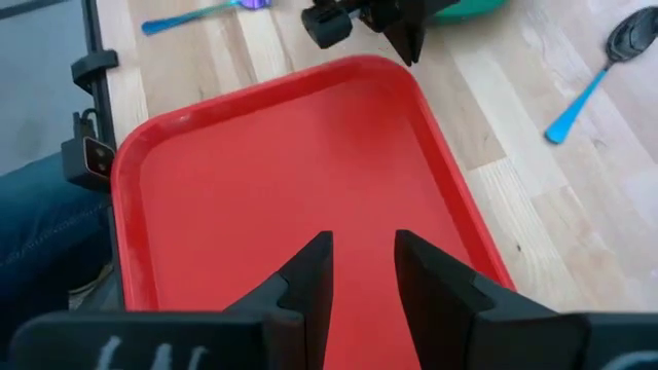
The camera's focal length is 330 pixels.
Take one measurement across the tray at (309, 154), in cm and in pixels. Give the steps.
Real span ≈ 34.6 cm
Opposite edges: (124, 292), (466, 186)
Apparent span = √((466 − 124)² + (292 − 186)²) = 358 px
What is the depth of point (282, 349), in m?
0.045
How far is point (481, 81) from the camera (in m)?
0.384
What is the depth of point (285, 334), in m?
0.047
